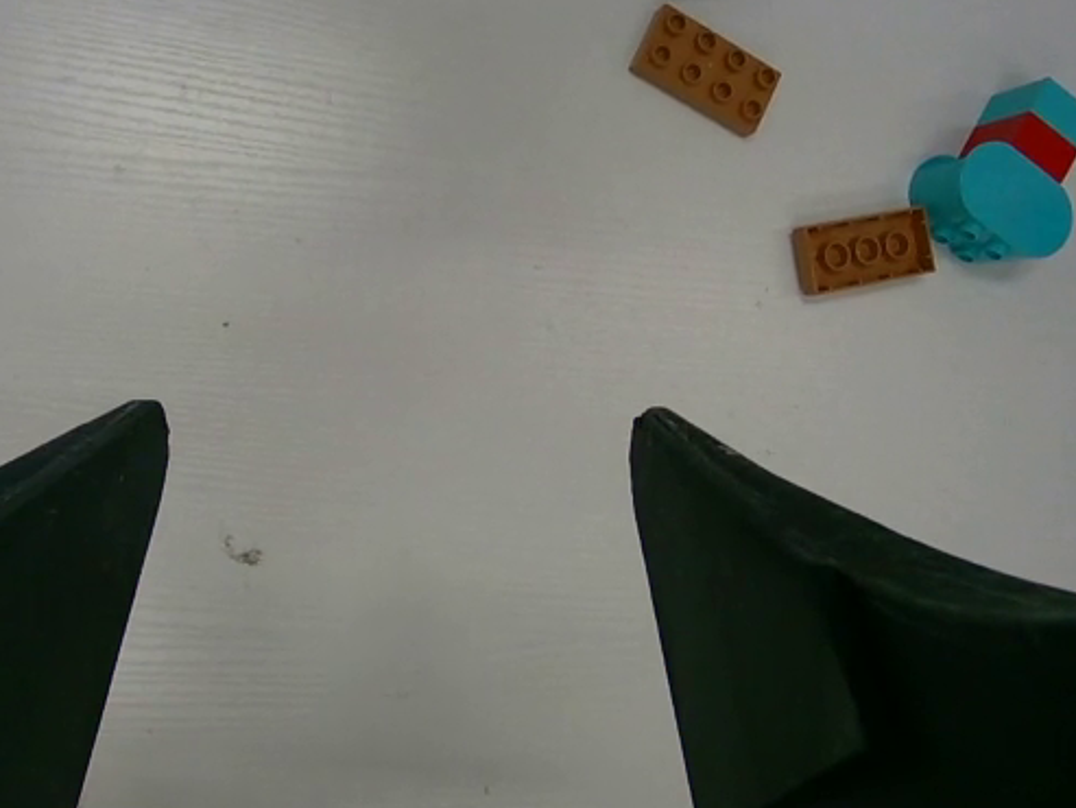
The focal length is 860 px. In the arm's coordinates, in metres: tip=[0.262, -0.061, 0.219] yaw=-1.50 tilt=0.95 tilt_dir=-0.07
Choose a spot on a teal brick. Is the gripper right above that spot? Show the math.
Teal brick: at (1046, 99)
Spot straight below the gripper: (309, 394)
Gap right in the image ≈ 0.325 m
Gap up in the image ≈ 0.134 m
Image right, in the arm's axes = (cos(yaw), sin(yaw)) = (cos(-1.50), sin(-1.50)) = (0.071, -0.997)
Image up, in the arm's axes = (-sin(yaw), cos(yaw)) = (0.997, 0.071)
Move = gap right * image right + gap up * image up = 0.325 * (0.071, -0.997) + 0.134 * (0.997, 0.071) = (0.157, -0.315) m
New position = tip + move = (0.262, -0.061) + (0.157, -0.315) = (0.419, -0.376) m
Distance to move = sqrt(0.157^2 + (-0.315)^2) = 0.352 m
Lined up (within 0.02 m)? 0.352 >= 0.02, so no
